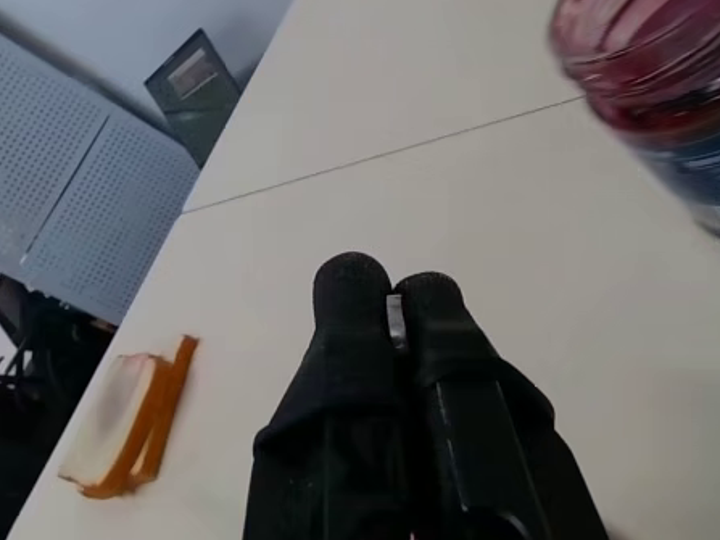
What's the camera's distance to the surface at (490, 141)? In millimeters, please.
about 305 mm
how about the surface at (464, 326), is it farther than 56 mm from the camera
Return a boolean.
true
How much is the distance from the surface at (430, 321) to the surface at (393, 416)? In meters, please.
about 0.021 m
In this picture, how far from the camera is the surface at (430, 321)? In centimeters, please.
about 8.4 cm
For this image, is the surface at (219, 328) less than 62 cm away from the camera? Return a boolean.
true
